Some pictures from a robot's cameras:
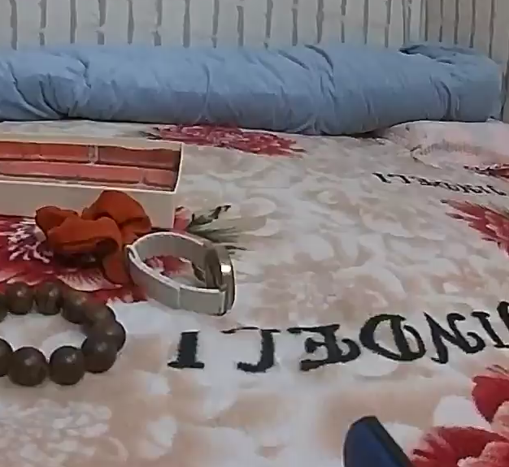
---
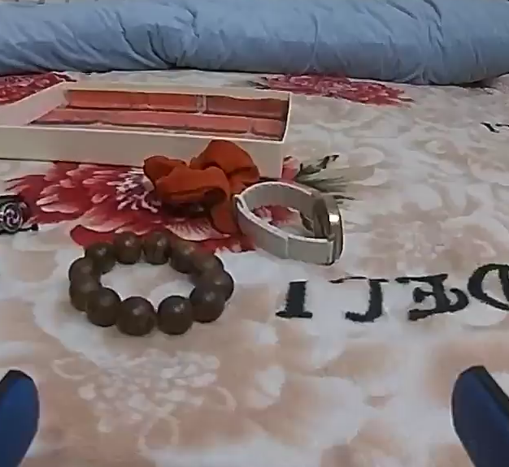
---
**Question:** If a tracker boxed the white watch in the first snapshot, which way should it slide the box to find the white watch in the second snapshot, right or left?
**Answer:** right

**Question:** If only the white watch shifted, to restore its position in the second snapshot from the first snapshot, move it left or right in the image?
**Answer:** right

